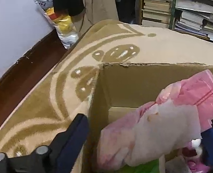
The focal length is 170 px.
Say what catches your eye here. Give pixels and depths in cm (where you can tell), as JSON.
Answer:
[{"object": "pink cloth", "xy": [163, 127], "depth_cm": 9.8}, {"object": "beige patterned blanket", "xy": [34, 111], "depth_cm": 31.8}, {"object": "open cardboard box", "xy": [174, 79]}]

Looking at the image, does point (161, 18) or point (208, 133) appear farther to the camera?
point (161, 18)

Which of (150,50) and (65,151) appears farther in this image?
(150,50)

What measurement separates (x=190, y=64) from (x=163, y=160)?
0.11 metres

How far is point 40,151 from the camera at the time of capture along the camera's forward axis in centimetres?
7.8

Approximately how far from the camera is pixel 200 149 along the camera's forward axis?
0.17m

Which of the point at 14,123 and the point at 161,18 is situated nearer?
the point at 14,123

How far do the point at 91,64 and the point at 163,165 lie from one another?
29.1cm

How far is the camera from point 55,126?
0.961 ft

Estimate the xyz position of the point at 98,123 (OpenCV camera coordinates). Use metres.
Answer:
(-0.011, 0.043, 0.189)

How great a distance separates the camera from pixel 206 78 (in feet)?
0.28

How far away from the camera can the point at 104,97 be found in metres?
0.23

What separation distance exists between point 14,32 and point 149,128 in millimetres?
1071

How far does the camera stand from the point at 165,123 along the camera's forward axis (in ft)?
0.32

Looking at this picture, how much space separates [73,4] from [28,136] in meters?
0.82

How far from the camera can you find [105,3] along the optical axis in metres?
0.93

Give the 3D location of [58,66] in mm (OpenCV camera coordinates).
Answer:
(-124, -48, 411)

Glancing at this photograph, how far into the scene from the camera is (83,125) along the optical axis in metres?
0.11
